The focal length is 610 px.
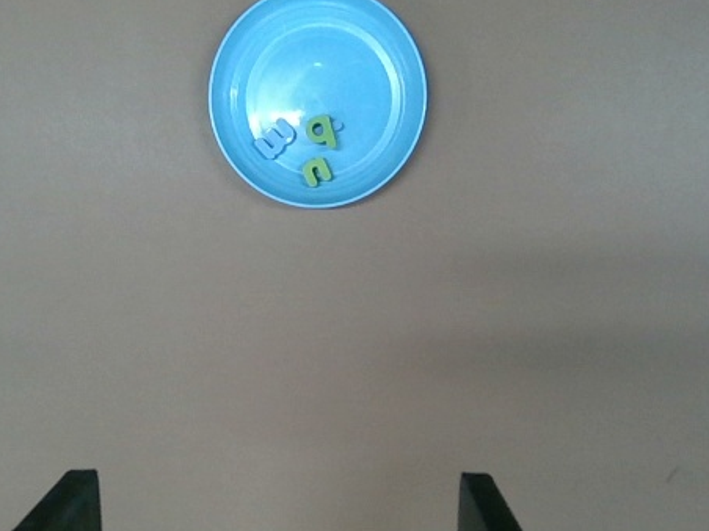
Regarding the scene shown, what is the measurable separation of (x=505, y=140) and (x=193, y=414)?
0.41 m

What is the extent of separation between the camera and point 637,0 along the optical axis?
22.40 inches

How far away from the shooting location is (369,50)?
567 mm

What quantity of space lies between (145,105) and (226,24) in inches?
4.33

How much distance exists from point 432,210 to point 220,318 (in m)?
0.24

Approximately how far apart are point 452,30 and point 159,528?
23.29 inches

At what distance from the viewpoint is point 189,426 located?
62.4 centimetres

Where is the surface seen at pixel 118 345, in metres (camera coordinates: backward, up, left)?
(-0.611, -0.083, 0.244)

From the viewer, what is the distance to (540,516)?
638mm

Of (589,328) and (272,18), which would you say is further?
(589,328)

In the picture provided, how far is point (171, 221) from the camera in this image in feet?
1.95

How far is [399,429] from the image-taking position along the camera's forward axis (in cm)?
62.5

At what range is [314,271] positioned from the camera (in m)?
0.60

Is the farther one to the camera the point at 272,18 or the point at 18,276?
the point at 18,276

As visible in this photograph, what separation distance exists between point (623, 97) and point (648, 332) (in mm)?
228

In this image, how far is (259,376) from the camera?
24.28 inches

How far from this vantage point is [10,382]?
24.27 inches

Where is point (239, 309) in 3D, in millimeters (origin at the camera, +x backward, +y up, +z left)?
(-607, -44, 117)

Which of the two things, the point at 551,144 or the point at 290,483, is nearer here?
the point at 551,144

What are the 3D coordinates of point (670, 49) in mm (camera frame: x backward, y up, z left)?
(-575, 198, -288)

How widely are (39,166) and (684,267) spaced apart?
638 millimetres
